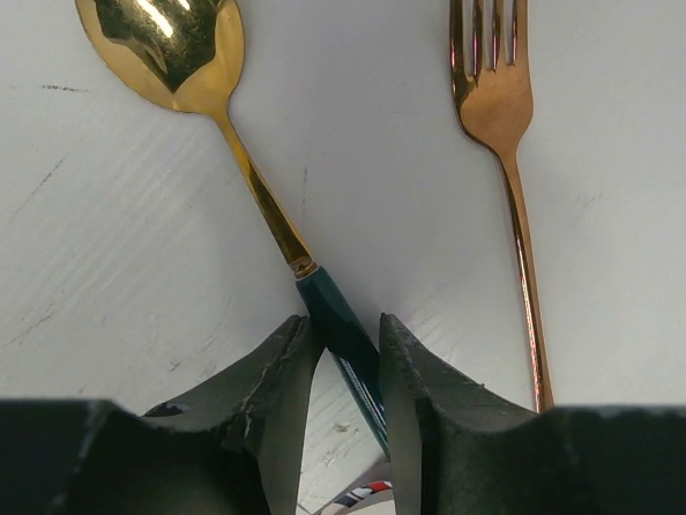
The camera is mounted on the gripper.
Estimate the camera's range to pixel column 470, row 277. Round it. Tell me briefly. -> Looks like 15cm.
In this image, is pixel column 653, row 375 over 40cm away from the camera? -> no
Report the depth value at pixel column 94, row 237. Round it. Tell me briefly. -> Estimated at 14cm.
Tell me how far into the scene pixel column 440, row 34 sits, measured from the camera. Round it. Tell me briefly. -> Looks like 13cm.
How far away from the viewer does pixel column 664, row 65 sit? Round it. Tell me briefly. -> That's 14cm.
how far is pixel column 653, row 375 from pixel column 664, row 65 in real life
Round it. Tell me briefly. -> Somewhere around 11cm.
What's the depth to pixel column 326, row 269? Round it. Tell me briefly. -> Its depth is about 15cm.
